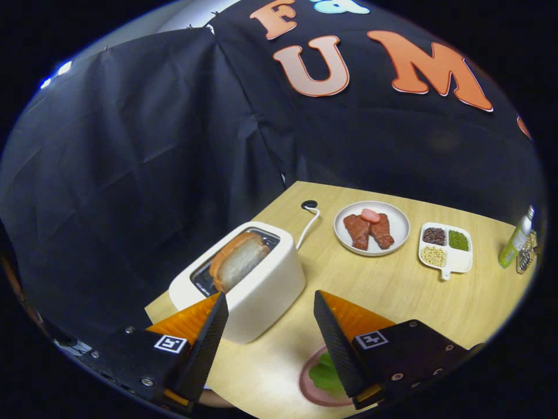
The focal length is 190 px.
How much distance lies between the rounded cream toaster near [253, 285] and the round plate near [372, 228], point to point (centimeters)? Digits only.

34.8

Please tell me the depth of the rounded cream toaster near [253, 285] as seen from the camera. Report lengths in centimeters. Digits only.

22.2

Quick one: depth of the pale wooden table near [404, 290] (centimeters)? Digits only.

28.6

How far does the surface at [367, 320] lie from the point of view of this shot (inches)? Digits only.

3.3

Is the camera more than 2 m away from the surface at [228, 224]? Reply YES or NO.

NO

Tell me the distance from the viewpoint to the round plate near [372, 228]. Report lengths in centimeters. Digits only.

43.7

